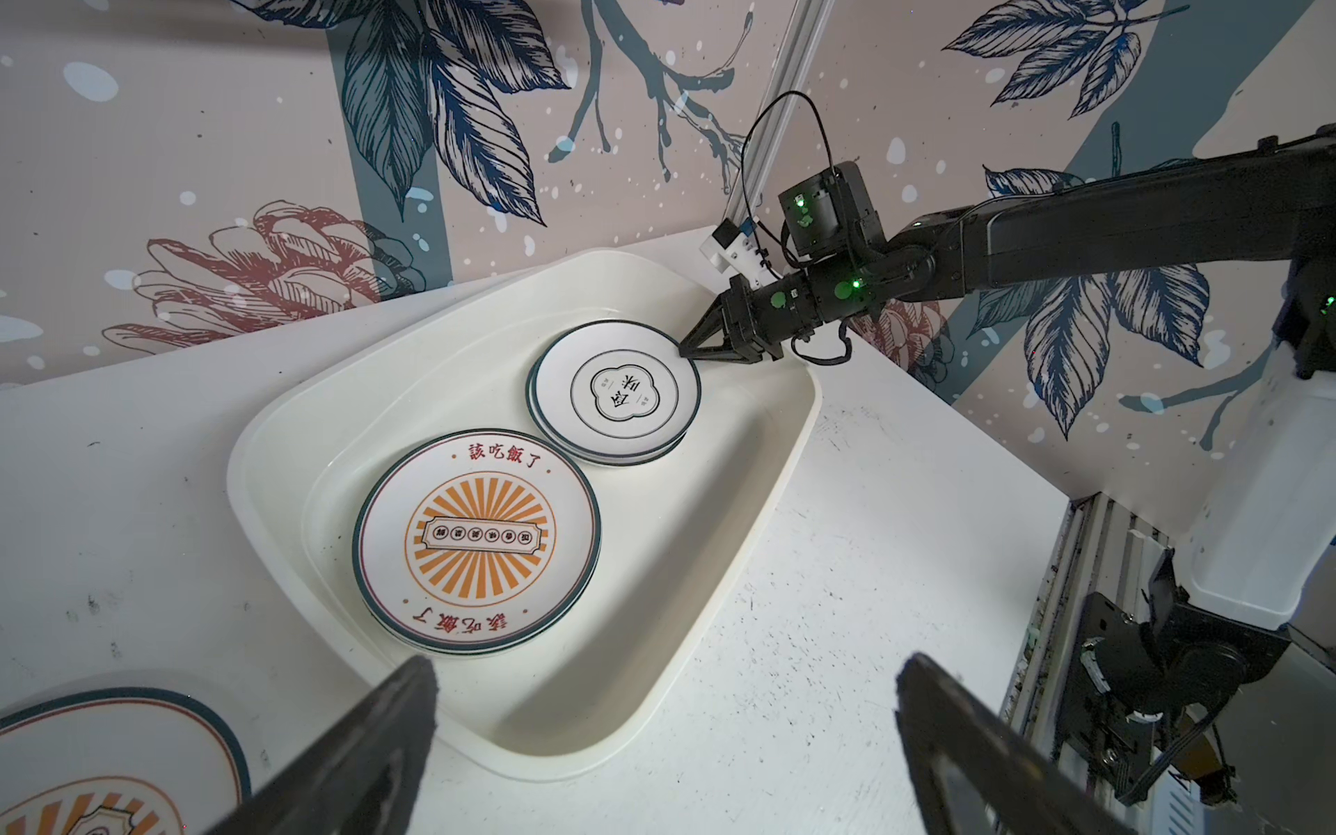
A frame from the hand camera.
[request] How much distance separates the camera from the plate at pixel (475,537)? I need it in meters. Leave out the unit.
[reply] 0.373
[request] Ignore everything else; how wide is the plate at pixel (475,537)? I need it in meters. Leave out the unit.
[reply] 0.176
